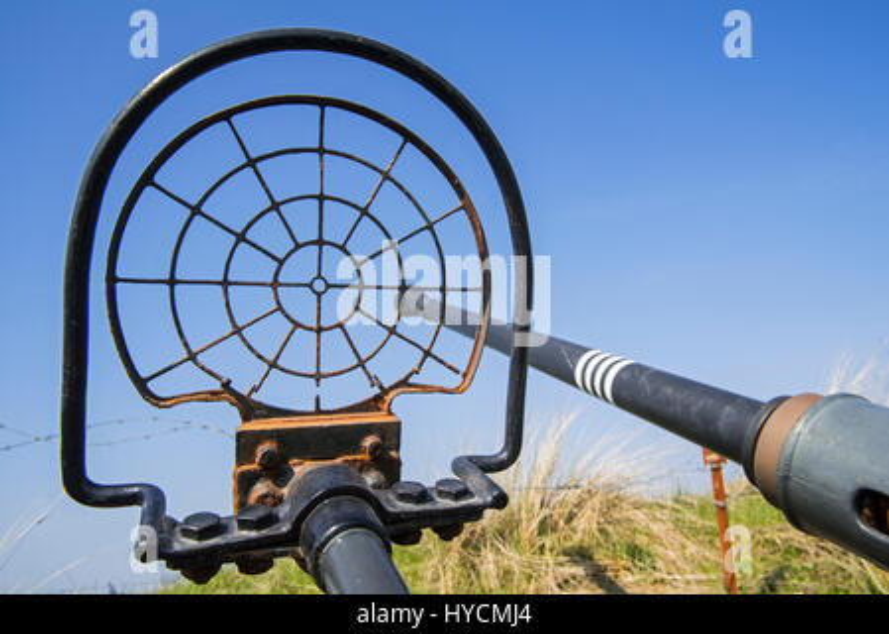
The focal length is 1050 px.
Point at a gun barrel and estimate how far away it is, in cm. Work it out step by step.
Location: (632, 387)
Edge pixels: (418, 304), (755, 434)
Size in pixels = sqrt((755 - 418)**2 + (434 - 304)**2) = 361 px
Physical size ~ 65.0 cm
Depth = focal length * physical size / size in pixels = 1050 * 65.0 / 361 = 189.1 cm
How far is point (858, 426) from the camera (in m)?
1.40
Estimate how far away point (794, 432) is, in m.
1.48
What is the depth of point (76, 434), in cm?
140.4
